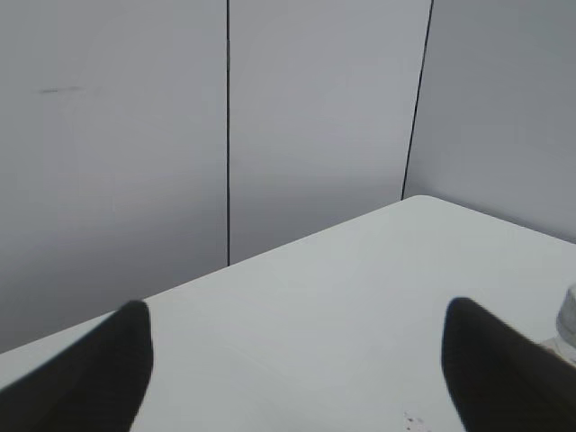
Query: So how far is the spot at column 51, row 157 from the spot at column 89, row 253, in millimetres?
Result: Around 124 millimetres.
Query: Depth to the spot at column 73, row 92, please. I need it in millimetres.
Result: Around 465 millimetres.
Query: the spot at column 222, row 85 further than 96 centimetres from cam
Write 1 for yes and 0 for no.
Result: 0
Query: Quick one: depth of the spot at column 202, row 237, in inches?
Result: Around 25 inches.
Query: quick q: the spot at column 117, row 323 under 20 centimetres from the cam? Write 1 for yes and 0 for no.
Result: 1
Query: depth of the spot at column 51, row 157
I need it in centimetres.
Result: Around 47 centimetres.
